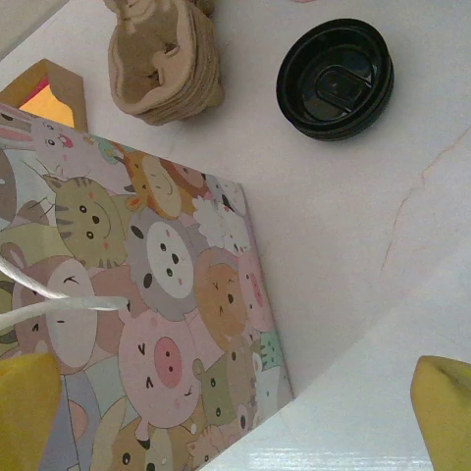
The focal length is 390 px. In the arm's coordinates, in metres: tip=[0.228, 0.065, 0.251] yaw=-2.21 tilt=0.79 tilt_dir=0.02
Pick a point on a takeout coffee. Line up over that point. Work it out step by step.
Takeout coffee: at (336, 78)
Spot straight below the gripper: (397, 314)
Offset right in the image ≈ -0.034 m
Offset up in the image ≈ 0.189 m
Image right, in the arm's axes = (cos(yaw), sin(yaw)) = (cos(-2.21), sin(-2.21)) = (-0.597, -0.803)
Image up, in the arm's axes = (-sin(yaw), cos(yaw)) = (0.803, -0.597)
Move = offset right × image right + offset up × image up = -0.034 × (-0.597, -0.803) + 0.189 × (0.803, -0.597) = (0.172, -0.086) m
New position = tip + move = (0.228, 0.065) + (0.172, -0.086) = (0.400, -0.021) m
Length of the move = √(0.172² + (-0.086)²) = 0.192 m
Already lined up (within 0.02 m)? 0.192 ≥ 0.02, so no
